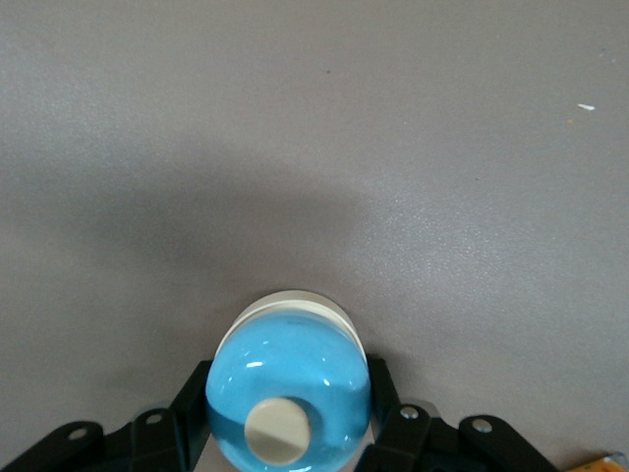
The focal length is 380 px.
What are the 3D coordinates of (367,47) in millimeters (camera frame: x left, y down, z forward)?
(-20, -74, 148)

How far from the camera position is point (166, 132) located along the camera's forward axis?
0.15 meters

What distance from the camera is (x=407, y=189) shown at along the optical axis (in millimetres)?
151

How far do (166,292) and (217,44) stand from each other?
10.0 cm

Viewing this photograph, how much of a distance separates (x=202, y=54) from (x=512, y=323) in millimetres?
163

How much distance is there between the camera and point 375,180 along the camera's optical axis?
150mm

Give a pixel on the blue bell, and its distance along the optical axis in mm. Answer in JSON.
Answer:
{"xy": [287, 384], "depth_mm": 118}

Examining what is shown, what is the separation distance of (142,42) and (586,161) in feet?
0.60

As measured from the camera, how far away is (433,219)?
0.15m

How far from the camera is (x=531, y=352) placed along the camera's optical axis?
6.03 inches

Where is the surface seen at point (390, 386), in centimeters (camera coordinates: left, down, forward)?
(-2.6, 5.2, 13.1)

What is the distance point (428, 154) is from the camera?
150 millimetres

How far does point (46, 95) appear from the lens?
0.15 m

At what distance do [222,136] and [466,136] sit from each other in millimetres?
96

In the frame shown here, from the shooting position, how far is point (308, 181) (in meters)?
0.15
